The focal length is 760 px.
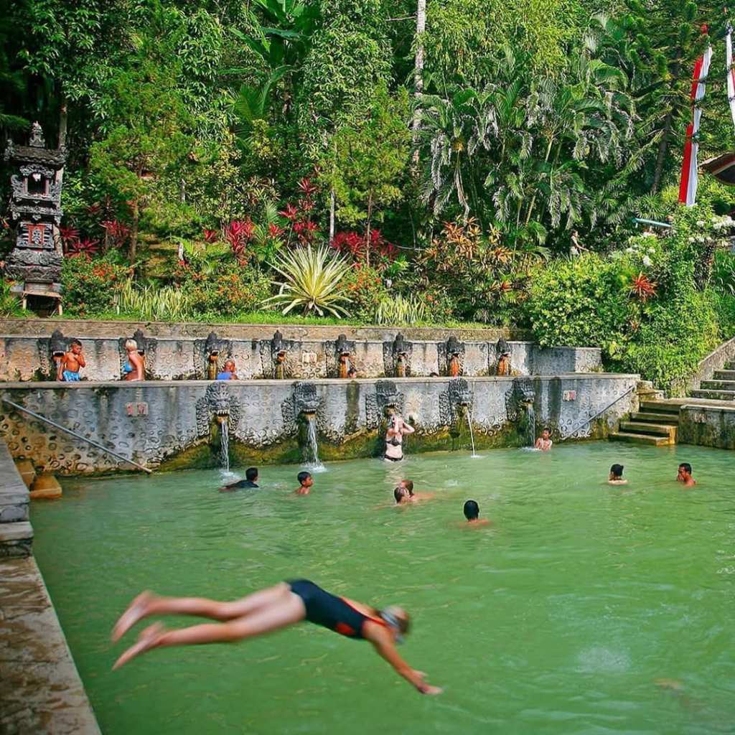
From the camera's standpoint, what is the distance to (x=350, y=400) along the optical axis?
1323 cm

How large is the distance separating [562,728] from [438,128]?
20.1 meters

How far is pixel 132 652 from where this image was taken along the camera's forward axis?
3656mm

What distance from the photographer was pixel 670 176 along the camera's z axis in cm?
2822

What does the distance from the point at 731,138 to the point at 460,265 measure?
501 inches

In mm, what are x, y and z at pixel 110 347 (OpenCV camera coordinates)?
(-4763, -366, 14180)

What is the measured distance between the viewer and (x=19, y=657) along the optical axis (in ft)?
12.7

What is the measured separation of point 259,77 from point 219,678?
25.7 m

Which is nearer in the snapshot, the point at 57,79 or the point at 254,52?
the point at 57,79

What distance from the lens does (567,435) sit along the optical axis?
607 inches

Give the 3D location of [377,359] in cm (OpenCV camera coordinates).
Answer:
(22, -18, 1638)

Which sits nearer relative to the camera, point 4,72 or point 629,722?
point 629,722

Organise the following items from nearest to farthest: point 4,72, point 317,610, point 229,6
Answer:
point 317,610 < point 4,72 < point 229,6

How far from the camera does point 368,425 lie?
44.0 ft

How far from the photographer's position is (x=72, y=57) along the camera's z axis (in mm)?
19906

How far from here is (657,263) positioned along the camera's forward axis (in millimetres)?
17688

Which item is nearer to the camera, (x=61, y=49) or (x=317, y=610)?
(x=317, y=610)

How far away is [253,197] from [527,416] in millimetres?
11909

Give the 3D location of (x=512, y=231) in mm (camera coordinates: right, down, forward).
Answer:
(4361, -4101, 23031)

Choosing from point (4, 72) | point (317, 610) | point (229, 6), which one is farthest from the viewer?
point (229, 6)

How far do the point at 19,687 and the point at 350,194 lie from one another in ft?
63.1

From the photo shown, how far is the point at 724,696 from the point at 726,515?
16.8ft

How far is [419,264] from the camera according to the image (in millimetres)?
21672
